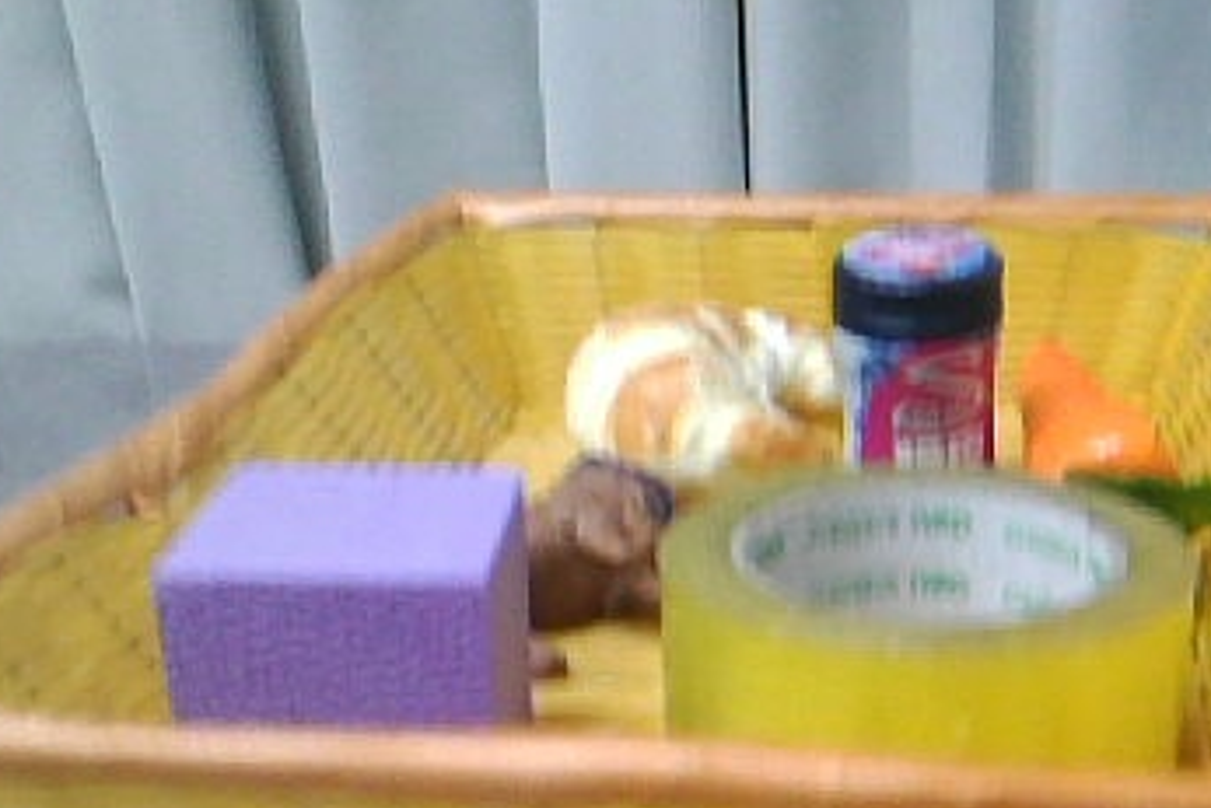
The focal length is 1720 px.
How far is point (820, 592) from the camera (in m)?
0.394
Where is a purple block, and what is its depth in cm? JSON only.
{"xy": [341, 596], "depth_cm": 32.8}
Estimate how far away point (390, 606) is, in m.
0.328
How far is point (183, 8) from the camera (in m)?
0.726
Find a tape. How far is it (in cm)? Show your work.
Pixel: (831, 631)
Edge pixels: (663, 593), (1186, 631)
Size in pixels = √((1186 − 663)² + (631 − 593)²) = 524 px
True size ≈ 10.2 cm
Distance = focal length × true size ÷ size in pixels = 1720 × 10.2 ÷ 524 = 33.5 cm
